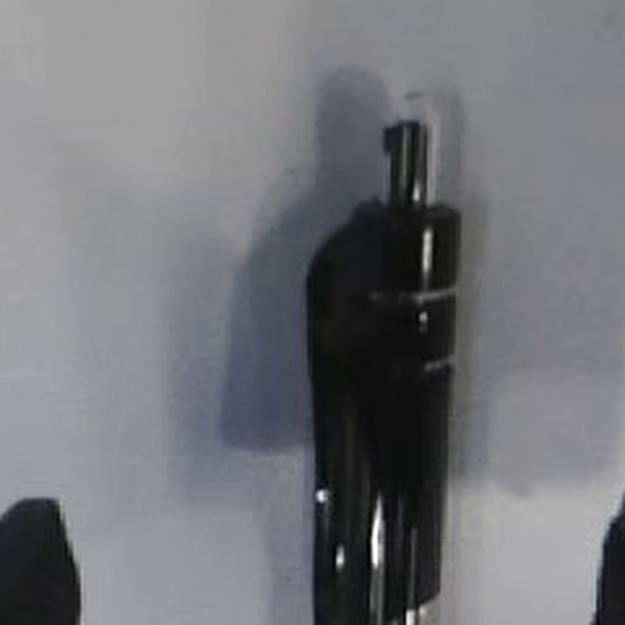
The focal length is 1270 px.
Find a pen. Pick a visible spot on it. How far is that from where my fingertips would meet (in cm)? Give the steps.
Where the fingertips would meet: at (329, 531), depth ≈ 12.1 cm
Pen: at (384, 274), depth ≈ 13.1 cm
Ahead = object depth − fingertip depth = 13.1 − 12.1 = 1.0 cm
Right of the fingertips ≈ 0.6 cm
Down from the fingertips ≈ -2.4 cm
Total distance = √(ahead² + right² + down²) = √(1.0² + 0.6² + (-2.4)²) = 2.7 cm
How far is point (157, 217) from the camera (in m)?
0.140
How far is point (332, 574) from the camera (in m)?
0.140
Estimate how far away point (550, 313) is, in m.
0.141
